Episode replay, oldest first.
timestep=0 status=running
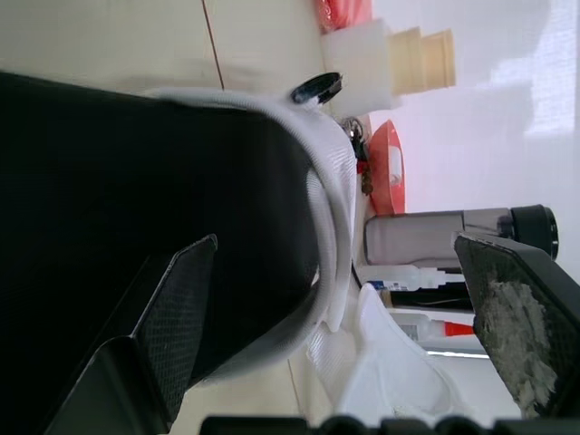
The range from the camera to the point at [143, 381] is 6 centimetres.
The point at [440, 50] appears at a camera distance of 38 centimetres.
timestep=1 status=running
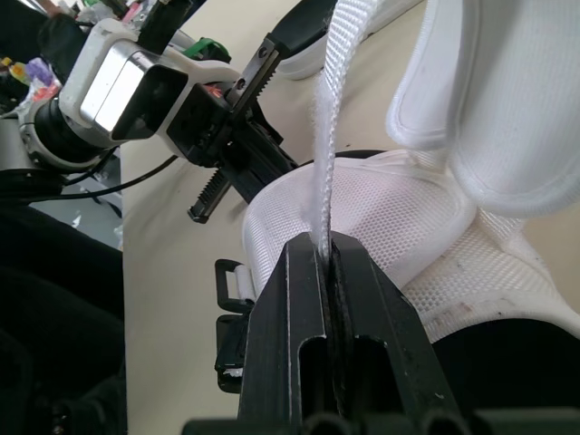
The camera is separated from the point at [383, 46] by 27 centimetres.
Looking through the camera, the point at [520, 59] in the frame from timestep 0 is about 58 centimetres away.
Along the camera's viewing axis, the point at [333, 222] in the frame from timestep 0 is 11 centimetres out.
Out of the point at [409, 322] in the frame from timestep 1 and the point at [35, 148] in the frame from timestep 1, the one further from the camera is the point at [35, 148] in the frame from timestep 1.
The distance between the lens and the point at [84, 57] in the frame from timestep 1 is 15 centimetres.
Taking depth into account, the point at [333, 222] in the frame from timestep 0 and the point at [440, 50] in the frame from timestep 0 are 36 centimetres apart.
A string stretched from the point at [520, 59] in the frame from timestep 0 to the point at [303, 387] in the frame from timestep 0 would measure 63 centimetres.
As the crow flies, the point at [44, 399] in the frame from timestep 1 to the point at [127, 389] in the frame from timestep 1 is 12 centimetres.
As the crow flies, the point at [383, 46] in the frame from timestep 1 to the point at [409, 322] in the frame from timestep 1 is 26 centimetres.
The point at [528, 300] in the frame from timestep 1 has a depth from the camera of 9 centimetres.
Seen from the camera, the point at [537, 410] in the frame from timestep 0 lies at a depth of 7 centimetres.
